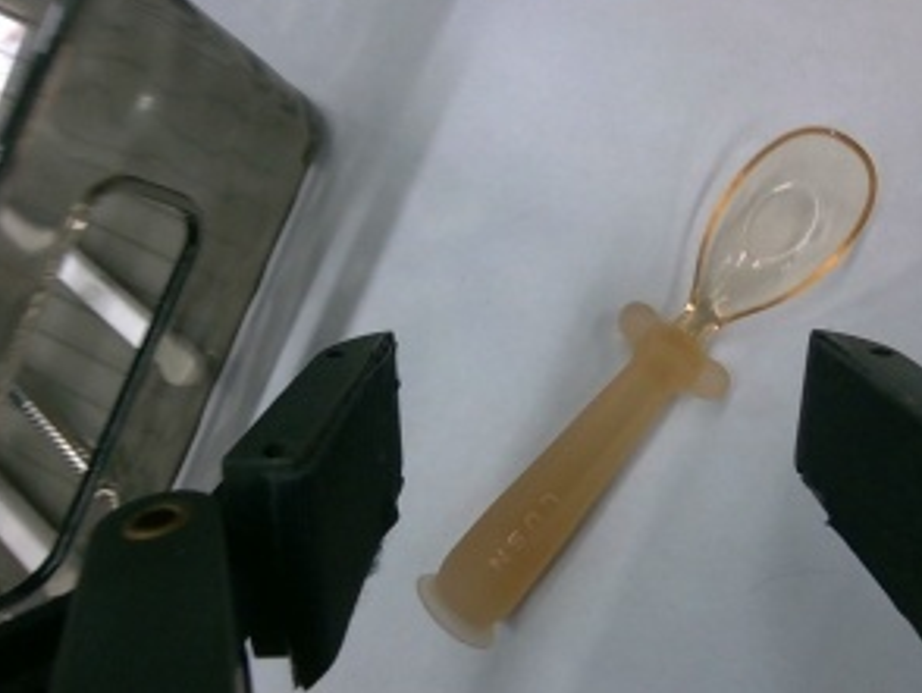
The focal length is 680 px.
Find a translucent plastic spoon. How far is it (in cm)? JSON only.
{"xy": [794, 202], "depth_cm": 15.1}
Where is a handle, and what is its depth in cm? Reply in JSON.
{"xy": [500, 556], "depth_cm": 14.2}
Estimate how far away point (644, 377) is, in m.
0.15
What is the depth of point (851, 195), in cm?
14.9
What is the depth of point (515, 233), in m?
0.16
